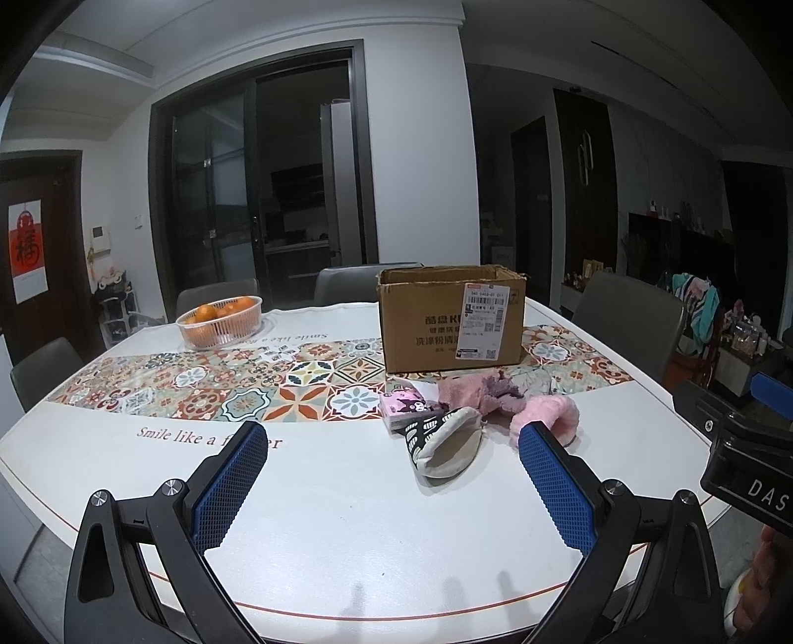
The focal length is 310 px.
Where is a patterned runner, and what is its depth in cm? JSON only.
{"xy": [315, 381], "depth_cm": 49.9}
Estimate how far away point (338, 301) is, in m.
0.968
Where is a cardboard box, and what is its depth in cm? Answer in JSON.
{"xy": [427, 329], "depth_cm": 47.1}
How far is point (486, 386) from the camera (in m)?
0.344
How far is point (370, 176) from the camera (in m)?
1.514
